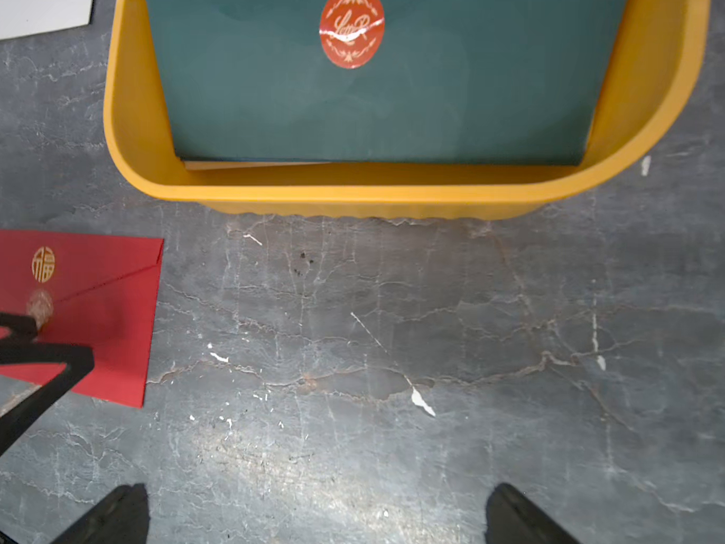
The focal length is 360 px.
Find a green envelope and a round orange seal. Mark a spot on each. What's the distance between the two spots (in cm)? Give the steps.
Green envelope: at (478, 84), depth ≈ 15.9 cm
Round orange seal: at (351, 29), depth ≈ 16.7 cm
Difference across the image ≈ 6.3 cm
Depth difference = 16.7 − 15.9 = 0.8 cm
Total distance = √(difference across the image² + depth difference²) = √(6.3² + 0.8²) = 6.4 cm
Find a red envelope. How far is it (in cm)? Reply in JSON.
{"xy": [98, 274], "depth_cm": 26.3}
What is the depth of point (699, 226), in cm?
16.1
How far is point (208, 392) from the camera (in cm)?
22.9
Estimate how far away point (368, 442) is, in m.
0.197
